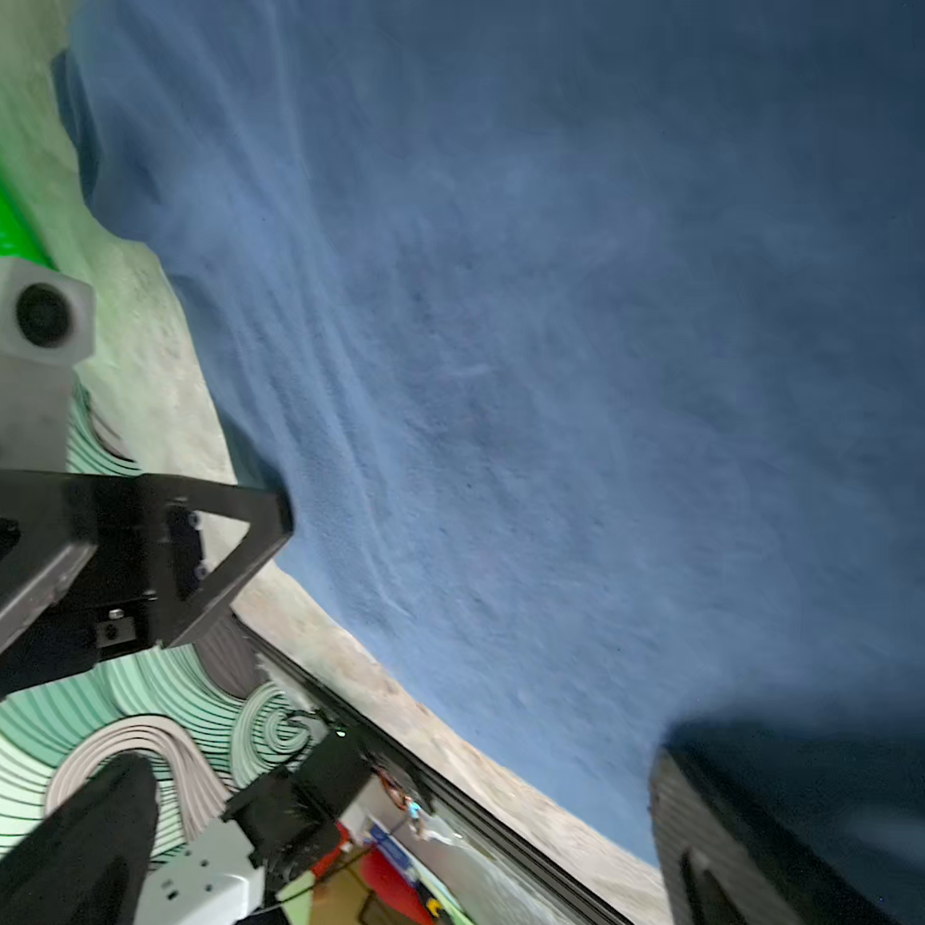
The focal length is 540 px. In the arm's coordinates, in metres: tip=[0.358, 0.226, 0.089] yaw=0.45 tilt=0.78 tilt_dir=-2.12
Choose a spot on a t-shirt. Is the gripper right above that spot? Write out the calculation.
T-shirt: at (647, 373)
Where the gripper would land: (509, 619)
Gap right in the image ≈ 0.006 m
Gap up in the image ≈ 0.063 m
Image right, in the arm's axes = (cos(yaw), sin(yaw)) = (cos(0.45), sin(0.45)) = (0.900, 0.435)
Image up, in the arm's axes = (-sin(yaw), cos(yaw)) = (-0.435, 0.900)
Move = gap right × image right + gap up × image up = 0.006 × (0.900, 0.435) + 0.063 × (-0.435, 0.900) = (-0.022, 0.059) m
Goal = tip + move = (0.358, 0.226) + (-0.022, 0.059) = (0.336, 0.285) m
Length of the move = √((-0.022)² + 0.059²) = 0.063 m
Lined up (within 0.02 m)? 0.063 ≥ 0.02, so no
